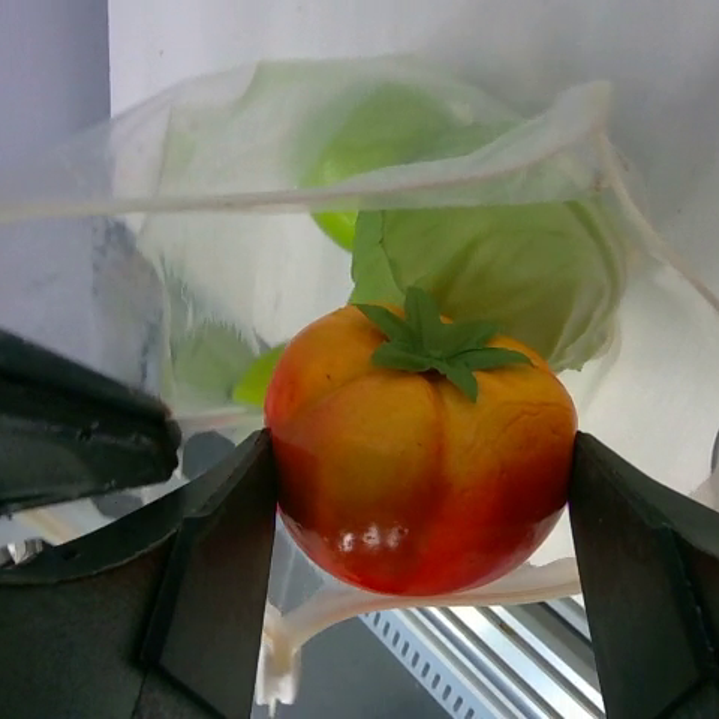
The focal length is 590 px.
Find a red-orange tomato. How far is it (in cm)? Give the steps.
Position in the image: (420, 490)
Edge pixels: (271, 430), (567, 490)
Span in the image = sqrt((567 - 271)^2 + (490 - 430)^2) = 302 px
Actual span: about 6.7 cm
Distance from the camera = focal length * actual span / span in the image = 590 * 6.7 / 302 = 13.1 cm
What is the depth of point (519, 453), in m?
0.125
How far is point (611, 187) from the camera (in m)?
0.254
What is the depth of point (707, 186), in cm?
23.4
